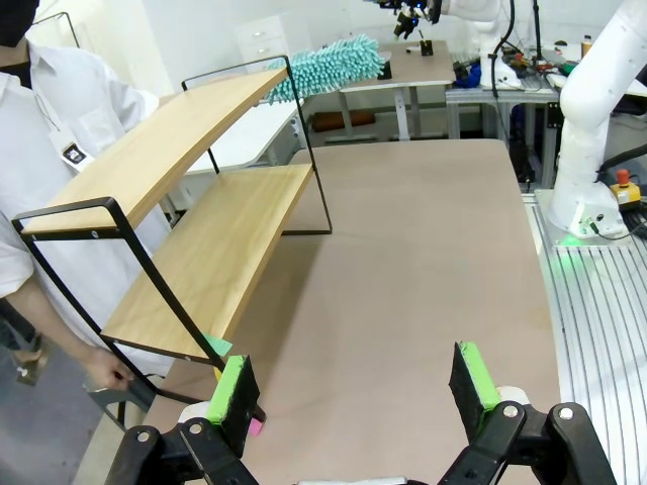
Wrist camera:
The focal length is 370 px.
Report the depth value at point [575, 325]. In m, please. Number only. 0.592
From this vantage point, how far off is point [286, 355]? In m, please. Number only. 0.542
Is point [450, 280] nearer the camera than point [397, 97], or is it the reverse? point [450, 280]
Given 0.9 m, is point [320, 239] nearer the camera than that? yes
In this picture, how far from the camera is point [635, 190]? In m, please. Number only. 0.715
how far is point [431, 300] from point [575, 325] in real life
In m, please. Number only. 0.329
